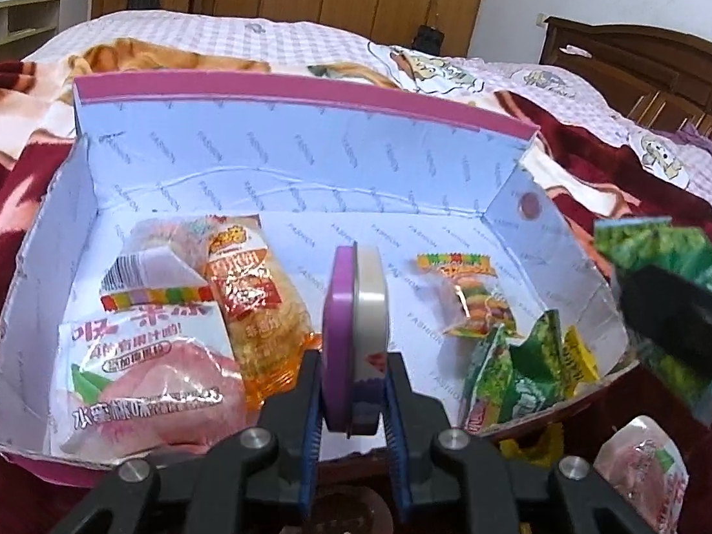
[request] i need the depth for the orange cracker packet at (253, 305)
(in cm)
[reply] 16.5 centimeters
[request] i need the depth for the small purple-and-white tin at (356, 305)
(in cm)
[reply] 9.2 centimeters
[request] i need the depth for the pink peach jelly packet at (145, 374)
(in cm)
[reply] 11.9 centimeters
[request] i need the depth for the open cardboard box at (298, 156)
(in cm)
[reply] 22.0 centimeters
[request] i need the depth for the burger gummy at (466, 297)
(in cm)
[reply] 19.9 centimeters
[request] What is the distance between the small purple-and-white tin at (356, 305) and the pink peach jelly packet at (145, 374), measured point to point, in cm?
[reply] 8.1 centimeters
